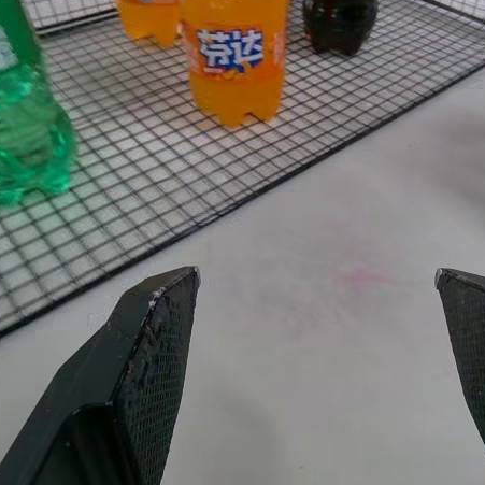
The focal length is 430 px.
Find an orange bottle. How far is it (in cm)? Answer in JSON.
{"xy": [234, 24], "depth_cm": 22.8}
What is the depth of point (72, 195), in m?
0.239
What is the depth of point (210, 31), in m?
0.233
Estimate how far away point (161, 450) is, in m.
0.075
